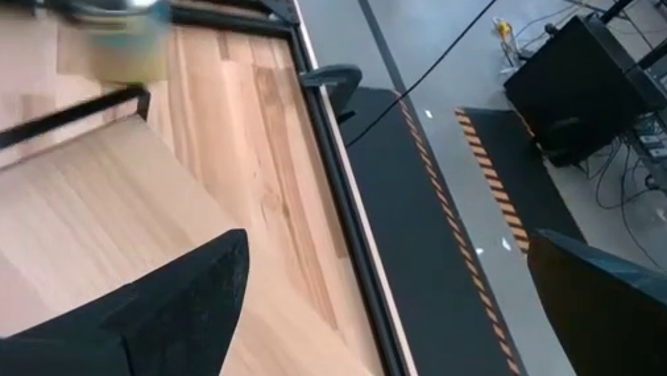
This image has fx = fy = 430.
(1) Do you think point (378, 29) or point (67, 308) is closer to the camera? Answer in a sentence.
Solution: Of point (378, 29) and point (67, 308), the camera is closer to point (67, 308).
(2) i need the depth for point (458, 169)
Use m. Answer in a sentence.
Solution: The range from the camera to point (458, 169) is 1.98 m.
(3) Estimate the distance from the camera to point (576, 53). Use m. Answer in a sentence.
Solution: The distance from the camera to point (576, 53) is 2.09 m.
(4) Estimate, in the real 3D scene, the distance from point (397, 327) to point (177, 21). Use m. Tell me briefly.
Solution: Straight-line distance, point (397, 327) to point (177, 21): 0.49 m.
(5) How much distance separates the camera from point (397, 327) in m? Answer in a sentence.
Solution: Along the camera's viewing axis, point (397, 327) is 0.48 m out.
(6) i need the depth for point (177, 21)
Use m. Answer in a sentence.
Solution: The camera is separated from point (177, 21) by 0.58 m.
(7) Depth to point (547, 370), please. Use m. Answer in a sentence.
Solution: Point (547, 370) lies at roughly 1.63 m from the camera.
